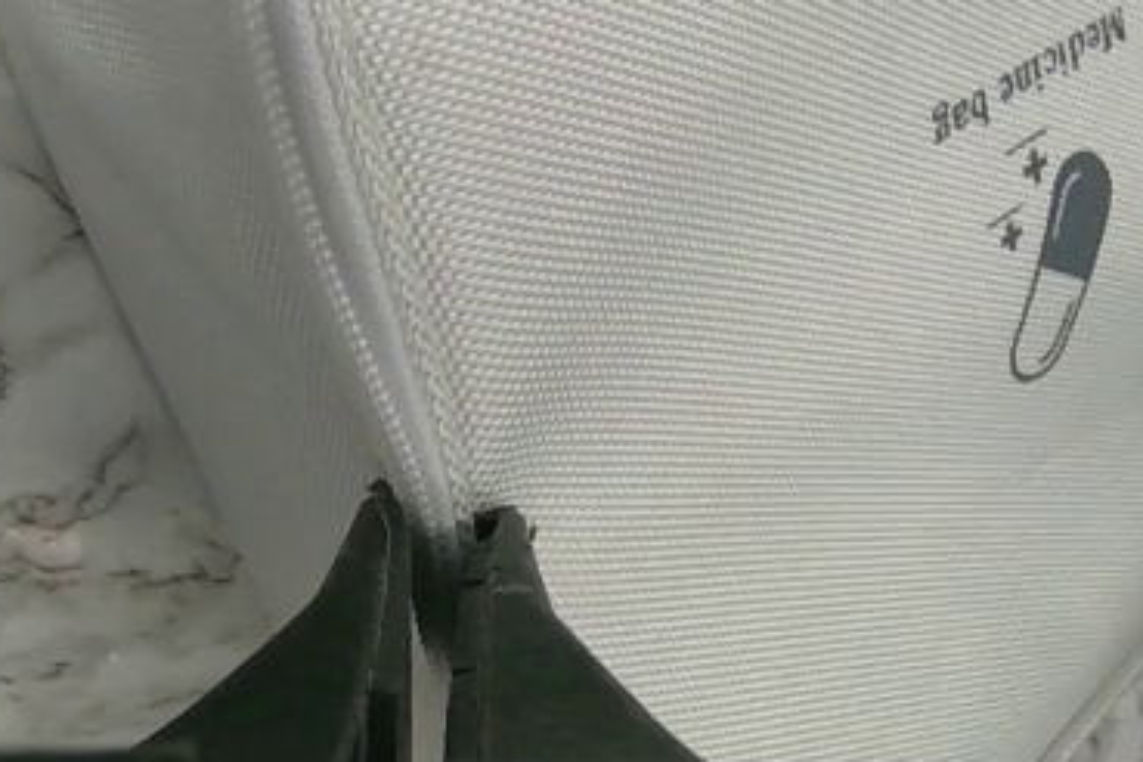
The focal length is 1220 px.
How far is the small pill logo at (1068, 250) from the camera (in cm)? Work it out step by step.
Physical size ≈ 3.8 cm
Endpoints: (1036, 378), (1092, 156)
Size in the image = √((1092 - 1036)² + (378 - 156)²) = 229 px
Depth = focal length × physical size / size in the image = 1220 × 3.8 / 229 = 20.2 cm
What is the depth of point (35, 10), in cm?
16.0
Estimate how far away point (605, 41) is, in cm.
13.5
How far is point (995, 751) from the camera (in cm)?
22.5
